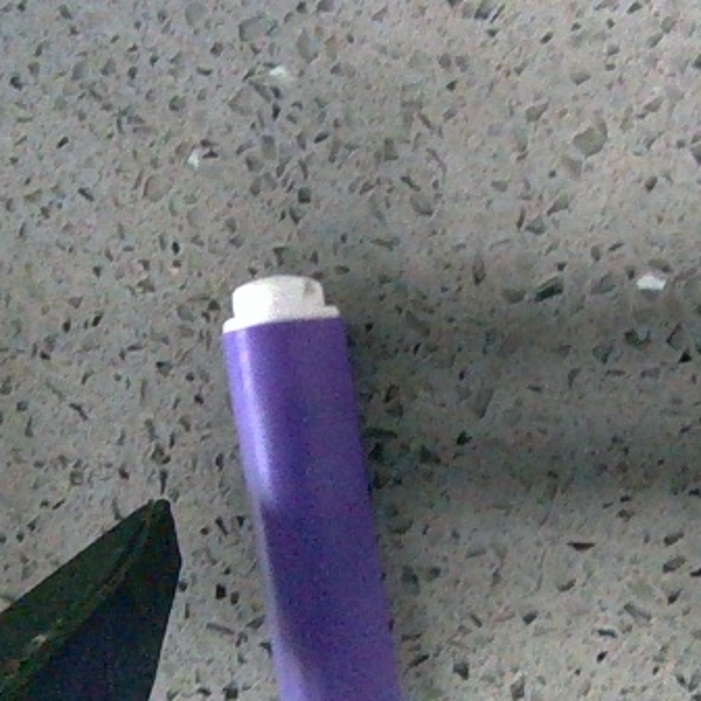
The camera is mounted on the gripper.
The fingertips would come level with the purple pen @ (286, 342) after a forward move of 0.8 centimeters.
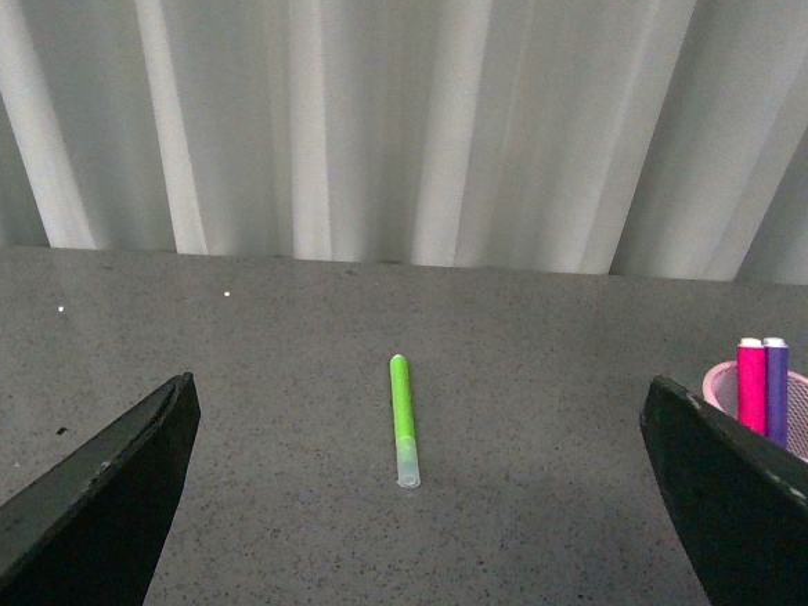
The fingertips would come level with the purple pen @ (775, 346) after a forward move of 21.9 centimeters.
